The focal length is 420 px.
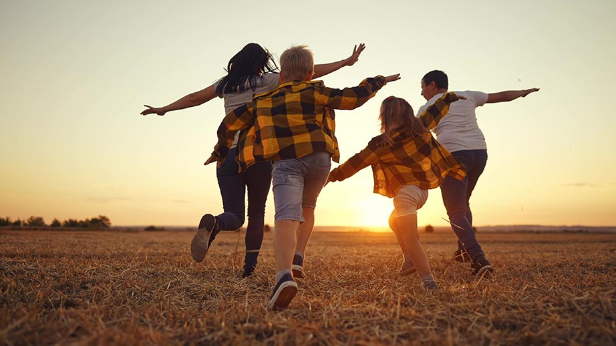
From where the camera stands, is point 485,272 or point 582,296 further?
point 485,272

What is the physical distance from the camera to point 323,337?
2.04 meters

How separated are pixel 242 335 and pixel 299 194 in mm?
1232

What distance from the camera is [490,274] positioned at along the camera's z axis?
4199mm

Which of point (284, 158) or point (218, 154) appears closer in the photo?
point (284, 158)

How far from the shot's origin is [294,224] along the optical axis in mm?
2971

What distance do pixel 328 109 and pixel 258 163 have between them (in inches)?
40.3

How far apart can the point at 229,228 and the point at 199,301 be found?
973mm

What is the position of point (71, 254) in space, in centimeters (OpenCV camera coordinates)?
(-356, 122, 625)

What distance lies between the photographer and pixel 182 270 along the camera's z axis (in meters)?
4.52

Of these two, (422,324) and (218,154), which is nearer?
(422,324)

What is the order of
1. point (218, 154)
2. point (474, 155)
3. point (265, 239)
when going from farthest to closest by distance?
1. point (265, 239)
2. point (474, 155)
3. point (218, 154)

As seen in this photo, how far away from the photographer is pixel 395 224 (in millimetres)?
4039

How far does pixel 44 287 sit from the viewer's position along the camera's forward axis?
130 inches

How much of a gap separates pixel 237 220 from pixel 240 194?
260 mm

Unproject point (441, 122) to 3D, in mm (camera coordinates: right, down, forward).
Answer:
(1592, -599, 4941)

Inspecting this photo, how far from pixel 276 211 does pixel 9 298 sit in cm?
197

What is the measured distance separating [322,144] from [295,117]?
0.91 ft

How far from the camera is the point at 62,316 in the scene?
7.68ft

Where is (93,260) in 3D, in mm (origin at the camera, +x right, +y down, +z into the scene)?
(-2637, 1078, 5105)

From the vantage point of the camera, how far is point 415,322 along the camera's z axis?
2.31 metres

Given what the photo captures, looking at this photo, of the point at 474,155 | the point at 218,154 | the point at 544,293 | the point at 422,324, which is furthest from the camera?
the point at 474,155

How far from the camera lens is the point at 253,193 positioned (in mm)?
4133
